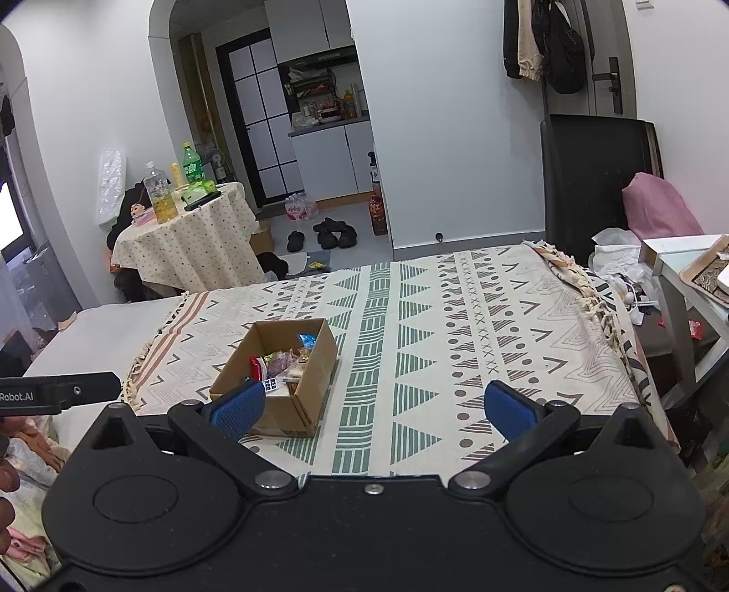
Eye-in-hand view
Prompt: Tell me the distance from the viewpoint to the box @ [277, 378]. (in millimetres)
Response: It's 546 mm away.

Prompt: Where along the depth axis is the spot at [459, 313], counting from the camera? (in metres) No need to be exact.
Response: Approximately 0.68 m.

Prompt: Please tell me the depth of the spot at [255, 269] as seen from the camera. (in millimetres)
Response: Close to 1264 mm.

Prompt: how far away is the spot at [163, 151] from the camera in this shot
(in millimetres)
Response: About 1568 mm.

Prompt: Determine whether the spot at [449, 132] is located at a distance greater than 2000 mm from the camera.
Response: No

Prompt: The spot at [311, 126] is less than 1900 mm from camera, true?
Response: No

